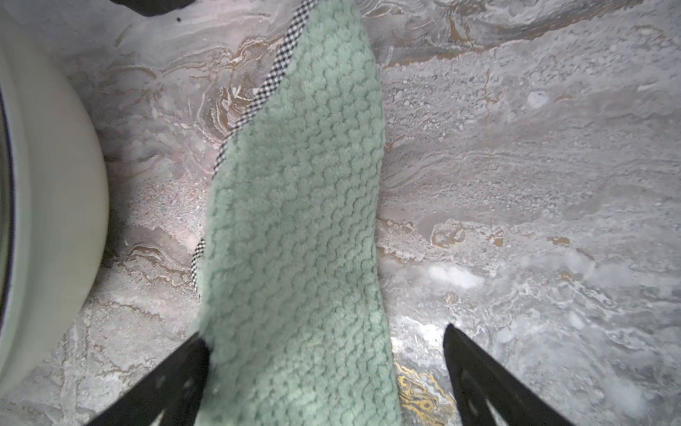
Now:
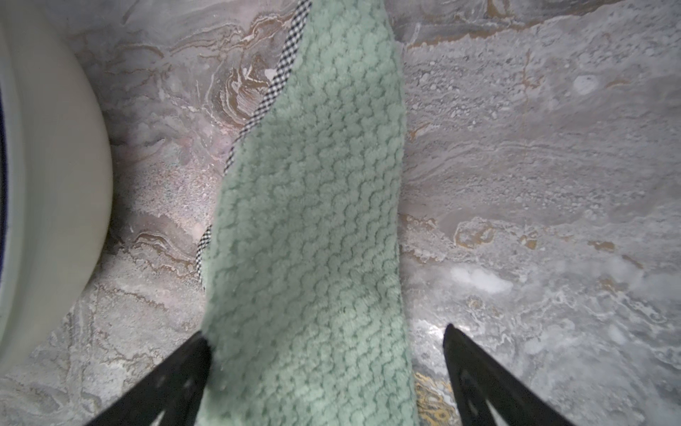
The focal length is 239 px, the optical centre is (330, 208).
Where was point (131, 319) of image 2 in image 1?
[126, 331]
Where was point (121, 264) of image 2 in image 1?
[116, 277]
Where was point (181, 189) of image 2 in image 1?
[175, 202]
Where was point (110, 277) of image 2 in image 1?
[105, 290]
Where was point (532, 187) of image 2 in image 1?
[497, 191]
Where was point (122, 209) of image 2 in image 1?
[117, 224]
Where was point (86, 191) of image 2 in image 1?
[83, 207]
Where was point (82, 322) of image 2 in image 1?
[76, 336]
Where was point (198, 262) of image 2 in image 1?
[193, 271]
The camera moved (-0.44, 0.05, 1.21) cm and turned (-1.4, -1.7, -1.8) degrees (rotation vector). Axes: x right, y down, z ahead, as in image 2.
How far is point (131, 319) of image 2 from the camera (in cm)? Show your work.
Match in image 1: (126, 331)
Lens distortion: small, but non-square pixels can throw off triangulation
Depth by eye ≈ 20.6 cm
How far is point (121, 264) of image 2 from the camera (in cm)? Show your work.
Match in image 1: (116, 277)
Lens distortion: small
Without the rotation = (116, 277) rotated by (1.4, 1.7, 1.8) degrees = (128, 263)
Shift in x = 128 - 121 = 7 px, too small to triangulate
Depth by eye ≈ 20.6 cm
